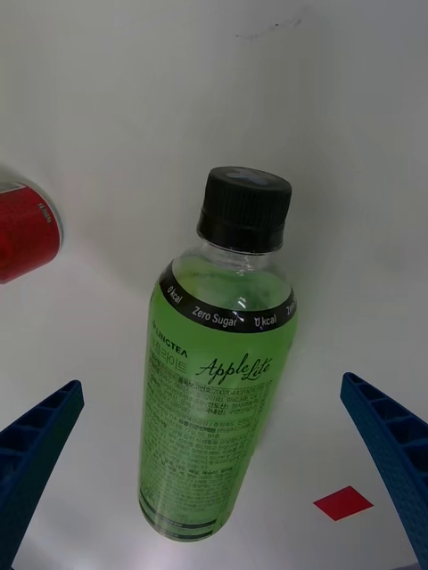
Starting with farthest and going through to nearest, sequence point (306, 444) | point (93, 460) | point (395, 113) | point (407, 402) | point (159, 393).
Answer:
1. point (93, 460)
2. point (306, 444)
3. point (407, 402)
4. point (159, 393)
5. point (395, 113)

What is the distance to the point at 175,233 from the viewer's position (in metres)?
0.18

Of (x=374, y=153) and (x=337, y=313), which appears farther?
(x=337, y=313)

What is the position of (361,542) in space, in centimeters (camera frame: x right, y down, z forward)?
(9.9, 17.2, 23.1)

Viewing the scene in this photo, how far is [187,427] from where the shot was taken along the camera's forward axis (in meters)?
0.14

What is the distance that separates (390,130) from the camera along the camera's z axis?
125mm

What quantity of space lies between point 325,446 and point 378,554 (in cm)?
9.5

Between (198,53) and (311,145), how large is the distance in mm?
59

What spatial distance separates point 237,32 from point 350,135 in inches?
2.28

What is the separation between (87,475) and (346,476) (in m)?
0.26

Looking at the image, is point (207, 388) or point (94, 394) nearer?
point (207, 388)

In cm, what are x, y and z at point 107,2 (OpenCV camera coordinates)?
(-4.4, -11.9, 14.5)

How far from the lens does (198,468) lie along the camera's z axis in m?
0.16

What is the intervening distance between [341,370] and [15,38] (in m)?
0.23

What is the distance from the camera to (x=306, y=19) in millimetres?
121

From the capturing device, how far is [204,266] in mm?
128

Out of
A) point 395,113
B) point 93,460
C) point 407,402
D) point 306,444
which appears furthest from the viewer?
point 93,460

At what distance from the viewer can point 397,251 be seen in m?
0.14

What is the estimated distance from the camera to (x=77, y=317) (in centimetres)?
24.5

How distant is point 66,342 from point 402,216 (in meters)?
0.24

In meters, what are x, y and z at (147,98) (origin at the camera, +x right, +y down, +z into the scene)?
(-0.029, -0.084, 0.156)

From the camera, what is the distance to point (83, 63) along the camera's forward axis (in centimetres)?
16.1

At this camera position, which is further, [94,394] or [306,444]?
[94,394]
